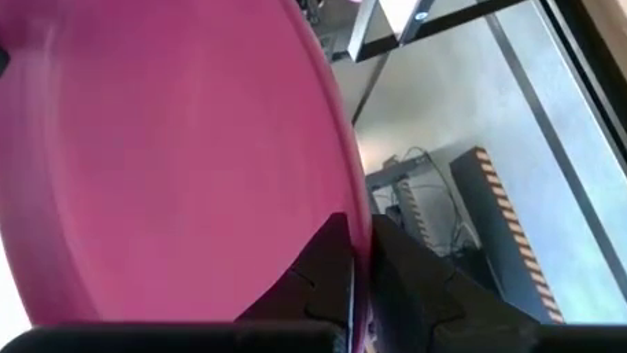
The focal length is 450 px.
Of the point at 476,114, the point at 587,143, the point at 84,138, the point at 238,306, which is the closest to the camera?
the point at 238,306

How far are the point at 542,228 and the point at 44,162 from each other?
7.275ft

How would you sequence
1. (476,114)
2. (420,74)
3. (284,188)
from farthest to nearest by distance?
(420,74)
(476,114)
(284,188)

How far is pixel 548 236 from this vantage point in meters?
2.03

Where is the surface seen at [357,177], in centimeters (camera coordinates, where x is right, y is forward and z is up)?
(0.9, 8.6, 0.0)

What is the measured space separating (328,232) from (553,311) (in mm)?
2512

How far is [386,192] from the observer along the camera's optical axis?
333.6cm

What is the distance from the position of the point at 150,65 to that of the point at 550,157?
6.387 feet

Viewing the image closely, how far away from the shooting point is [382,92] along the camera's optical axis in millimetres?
3510

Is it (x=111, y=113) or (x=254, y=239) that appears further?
(x=111, y=113)

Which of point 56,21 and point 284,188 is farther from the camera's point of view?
point 56,21

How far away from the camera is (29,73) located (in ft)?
0.59

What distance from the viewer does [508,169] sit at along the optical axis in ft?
7.08

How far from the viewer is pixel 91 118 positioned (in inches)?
7.15

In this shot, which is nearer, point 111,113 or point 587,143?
point 111,113

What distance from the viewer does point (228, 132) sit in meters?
0.14

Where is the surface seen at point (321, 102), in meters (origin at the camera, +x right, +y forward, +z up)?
(0.002, 0.086, 0.014)

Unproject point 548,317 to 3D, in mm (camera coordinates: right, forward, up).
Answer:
(1215, 2288, -731)

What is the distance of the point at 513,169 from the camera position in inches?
82.82

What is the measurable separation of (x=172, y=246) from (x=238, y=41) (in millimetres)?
88

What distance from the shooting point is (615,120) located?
0.31 metres

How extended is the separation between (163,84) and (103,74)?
0.105ft

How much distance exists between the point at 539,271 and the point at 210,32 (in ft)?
7.96
